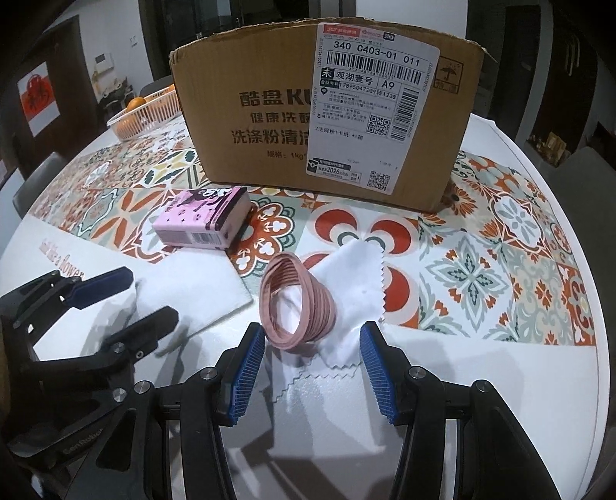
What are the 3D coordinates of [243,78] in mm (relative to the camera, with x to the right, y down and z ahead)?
(-48, -132, 125)

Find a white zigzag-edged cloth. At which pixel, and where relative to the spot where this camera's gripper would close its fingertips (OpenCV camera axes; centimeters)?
(347, 277), offset (2.2, -2.8, 2.5)

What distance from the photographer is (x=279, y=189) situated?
214 millimetres

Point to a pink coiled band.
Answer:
(298, 304)

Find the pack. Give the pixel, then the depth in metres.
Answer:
(200, 221), 0.151 metres

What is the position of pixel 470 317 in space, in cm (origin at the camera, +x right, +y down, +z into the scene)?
(11.0, 3.6, 13.4)

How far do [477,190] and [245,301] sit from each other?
0.868 ft

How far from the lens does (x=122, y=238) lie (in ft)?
0.633

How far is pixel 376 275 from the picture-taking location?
0.510 feet

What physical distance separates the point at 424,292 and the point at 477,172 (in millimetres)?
216

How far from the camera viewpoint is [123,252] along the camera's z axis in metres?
0.181

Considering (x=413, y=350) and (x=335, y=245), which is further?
(x=335, y=245)

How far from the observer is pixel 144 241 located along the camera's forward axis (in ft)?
0.616

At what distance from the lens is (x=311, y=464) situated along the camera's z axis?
3.62 inches

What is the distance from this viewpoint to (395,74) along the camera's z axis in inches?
4.02

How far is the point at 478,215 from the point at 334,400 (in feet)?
0.691

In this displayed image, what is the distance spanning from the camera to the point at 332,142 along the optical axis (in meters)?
0.158

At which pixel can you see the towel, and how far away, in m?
[200,285], 0.157 m

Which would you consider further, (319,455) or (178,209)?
(178,209)

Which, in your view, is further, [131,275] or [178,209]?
[178,209]

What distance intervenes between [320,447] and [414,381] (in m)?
0.069
